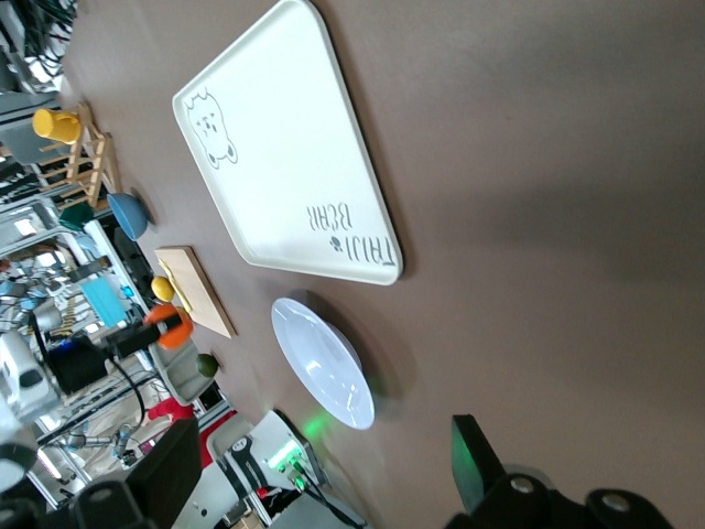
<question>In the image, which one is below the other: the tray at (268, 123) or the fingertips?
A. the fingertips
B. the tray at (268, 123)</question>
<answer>A</answer>
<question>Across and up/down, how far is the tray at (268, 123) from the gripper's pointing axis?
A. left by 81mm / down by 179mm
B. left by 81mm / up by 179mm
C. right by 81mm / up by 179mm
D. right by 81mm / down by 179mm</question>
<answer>B</answer>
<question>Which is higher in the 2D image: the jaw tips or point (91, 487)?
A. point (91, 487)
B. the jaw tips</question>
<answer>B</answer>
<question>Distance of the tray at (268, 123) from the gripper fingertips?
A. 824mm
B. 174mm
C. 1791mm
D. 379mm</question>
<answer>D</answer>
